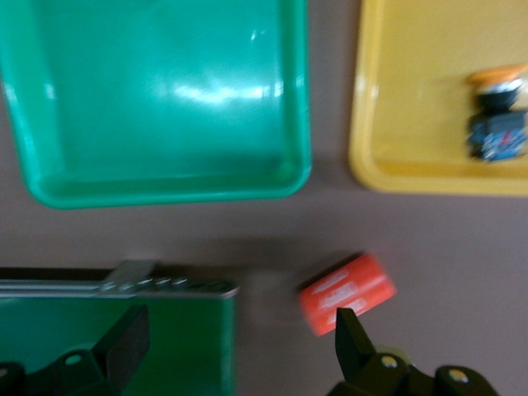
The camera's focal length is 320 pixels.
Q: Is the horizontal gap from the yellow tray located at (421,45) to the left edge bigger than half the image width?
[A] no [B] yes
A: B
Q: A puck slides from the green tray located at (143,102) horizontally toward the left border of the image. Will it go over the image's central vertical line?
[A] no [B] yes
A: A
